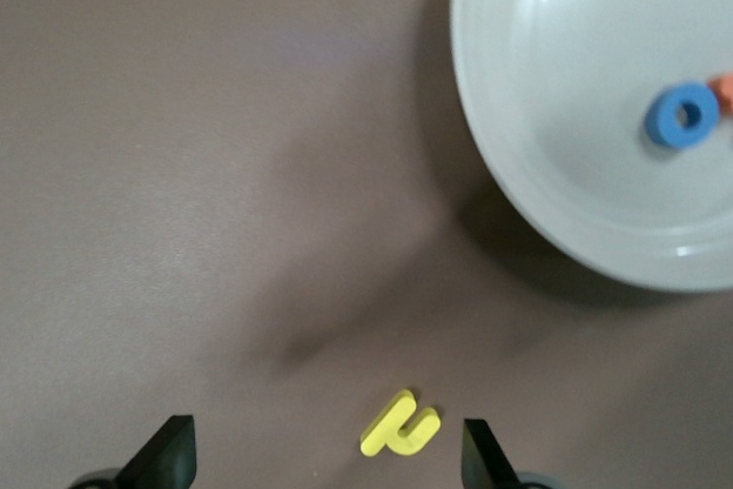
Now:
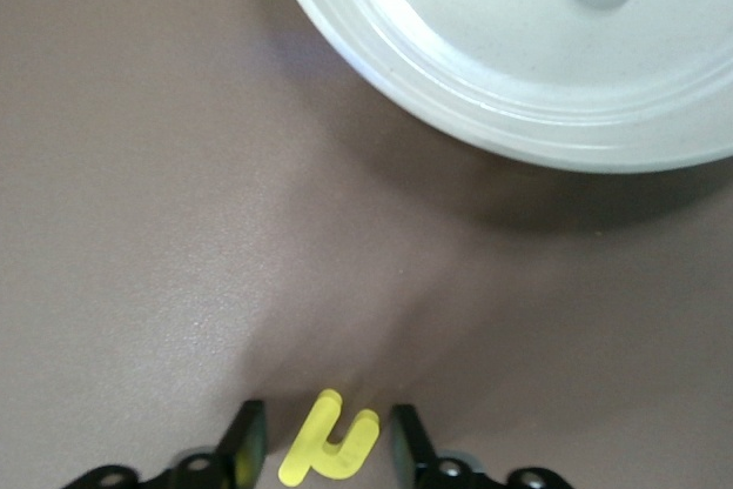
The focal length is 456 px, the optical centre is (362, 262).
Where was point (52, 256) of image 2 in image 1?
[206, 259]
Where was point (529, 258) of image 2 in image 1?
[566, 318]
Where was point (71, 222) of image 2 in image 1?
[227, 235]
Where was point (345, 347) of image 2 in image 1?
[424, 361]
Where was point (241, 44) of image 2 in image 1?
[393, 123]
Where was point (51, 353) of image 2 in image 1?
[192, 334]
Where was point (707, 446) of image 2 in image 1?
[650, 459]
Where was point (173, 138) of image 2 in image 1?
[324, 184]
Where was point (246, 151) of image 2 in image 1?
[380, 205]
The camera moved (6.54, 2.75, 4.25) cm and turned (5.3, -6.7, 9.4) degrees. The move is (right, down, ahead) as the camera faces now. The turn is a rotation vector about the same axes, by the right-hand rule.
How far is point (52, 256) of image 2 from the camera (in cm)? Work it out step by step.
In image 1: (206, 259)
Lens distortion: small
Corrected for the turn = (206, 259) rotated by (-5.3, 6.7, -9.4) degrees = (268, 321)
Shift in x = 268 - 52 = 216 px
Pixels from centre = 268 - 362 = -94 px
Depth = (focal length * move right - pixels from centre * move ahead) / shift = (456 * 6.54 - (-94) * 4.25) / 216 = (2982.24 - (-399.5)) / 216 = 3381.74 / 216 = 15.7 cm
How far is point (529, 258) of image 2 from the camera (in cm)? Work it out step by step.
In image 1: (566, 318)
Lens distortion: small
Corrected for the turn = (566, 318) rotated by (-5.3, 6.7, -9.4) degrees = (648, 325)
Shift in x = 648 - 529 = 119 px
Pixels from centre = 648 - 362 = 286 px
Depth = (focal length * move right - pixels from centre * move ahead) / shift = (456 * 6.54 - 286 * 4.25) / 119 = (2982.24 - 1215.5) / 119 = 1766.74 / 119 = 14.8 cm
